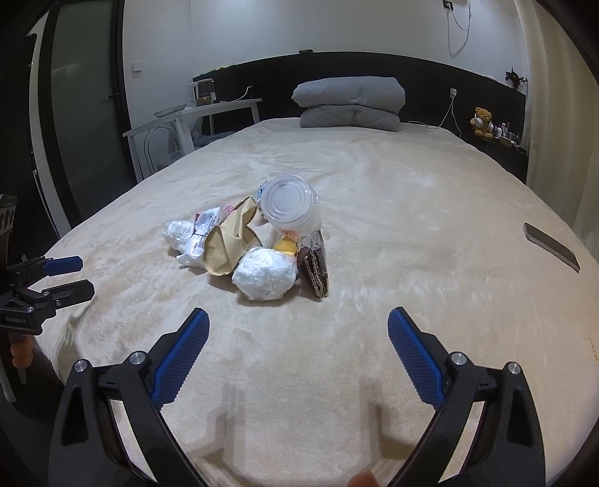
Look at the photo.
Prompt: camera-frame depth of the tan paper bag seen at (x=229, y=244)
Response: Its depth is about 21.6 centimeters.

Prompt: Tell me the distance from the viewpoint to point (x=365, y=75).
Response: Roughly 130.2 centimeters from the viewpoint.

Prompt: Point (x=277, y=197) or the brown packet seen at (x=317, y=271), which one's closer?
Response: It's the brown packet seen at (x=317, y=271).

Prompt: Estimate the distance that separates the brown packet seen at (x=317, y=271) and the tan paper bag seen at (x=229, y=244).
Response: Somewhere around 8.8 centimeters.

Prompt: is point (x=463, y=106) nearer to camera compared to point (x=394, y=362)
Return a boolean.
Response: false

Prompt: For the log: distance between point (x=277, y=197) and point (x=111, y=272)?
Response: Roughly 28.0 centimeters in a straight line.

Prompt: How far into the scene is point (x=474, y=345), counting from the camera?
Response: Point (x=474, y=345) sits about 15.1 centimeters away.

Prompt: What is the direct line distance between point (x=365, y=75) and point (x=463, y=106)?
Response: About 81.7 centimeters apart.

